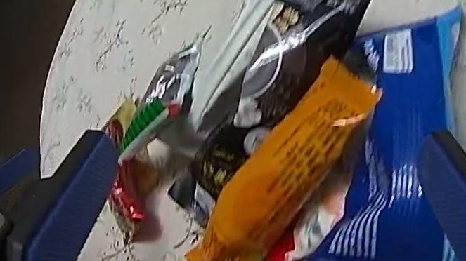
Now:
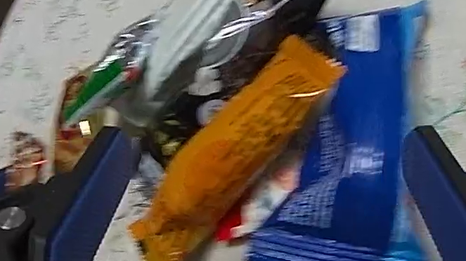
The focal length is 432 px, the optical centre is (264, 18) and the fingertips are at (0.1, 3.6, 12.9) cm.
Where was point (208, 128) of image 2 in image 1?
[253, 159]
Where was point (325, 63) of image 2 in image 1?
[362, 87]
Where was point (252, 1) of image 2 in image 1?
[285, 26]
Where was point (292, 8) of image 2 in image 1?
[326, 30]
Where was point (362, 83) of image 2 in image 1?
[401, 104]
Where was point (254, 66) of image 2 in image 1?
[293, 93]
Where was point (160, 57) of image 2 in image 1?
[202, 89]
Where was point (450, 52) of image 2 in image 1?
out of view
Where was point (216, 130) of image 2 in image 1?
[261, 161]
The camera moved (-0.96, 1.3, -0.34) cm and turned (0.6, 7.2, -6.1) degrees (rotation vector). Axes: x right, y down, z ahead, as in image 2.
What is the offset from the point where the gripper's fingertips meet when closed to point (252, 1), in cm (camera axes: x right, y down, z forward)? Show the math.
In image 1: (285, 26)
Lens distortion: small
Corrected for the turn = (285, 26) rotated by (-0.6, -7.2, 6.1) degrees = (230, 30)
Disparity in y = 30 - 1 = 29 px
Pixels from centre = 30 - 18 = 12 px
Depth = (focal length × move down - pixels from centre × move ahead) / disparity = (432 × 1.3 - 12 × (-0.34)) / 29 = (561.6 - (-4.08)) / 29 = 565.68 / 29 = 19.5 cm
Right of the camera = (x - centre x) × depth / focal length = (252 - 264) × 19.5 / 432 = -0.5 cm
Down from the camera = (y - centre y) × depth / focal length = (1 - 18) × 19.5 / 432 = -0.8 cm
From the fingertips = (right, down, depth) - fingertips = (-0.5, -0.8, 19.5) - (0.1, 3.6, 12.9) = (-0.6, -4.4, 6.6) cm
Between the fingers? no
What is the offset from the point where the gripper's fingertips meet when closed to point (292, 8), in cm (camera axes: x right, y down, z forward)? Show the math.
In image 1: (326, 30)
Lens distortion: small
Corrected for the turn = (326, 30) rotated by (-0.6, -7.2, 6.1) degrees = (270, 38)
Disparity in y = 38 - 8 = 30 px
Pixels from centre = 38 - 18 = 20 px
Depth = (focal length × move down - pixels from centre × move ahead) / disparity = (432 × 1.3 - 20 × (-0.34)) / 30 = (561.6 - (-6.8)) / 30 = 568.4 / 30 = 18.9 cm
Right of the camera = (x - centre x) × depth / focal length = (292 - 264) × 18.9 / 432 = 1.2 cm
Down from the camera = (y - centre y) × depth / focal length = (8 - 18) × 18.9 / 432 = -0.4 cm
From the fingertips = (right, down, depth) - fingertips = (1.2, -0.4, 18.9) - (0.1, 3.6, 12.9) = (1.1, -4.0, 6.0) cm
Between the fingers? no
